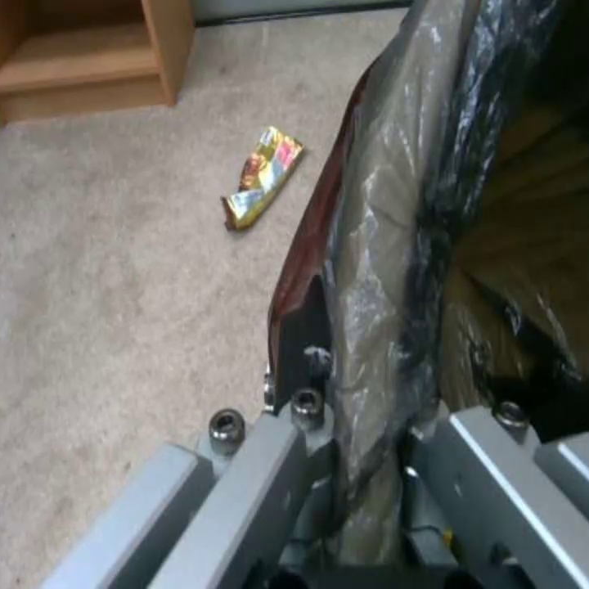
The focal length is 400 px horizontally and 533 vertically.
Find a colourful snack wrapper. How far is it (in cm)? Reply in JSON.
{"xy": [268, 166], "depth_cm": 67.4}
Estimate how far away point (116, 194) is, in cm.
70.7
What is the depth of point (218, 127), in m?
0.794
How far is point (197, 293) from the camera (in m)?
0.569
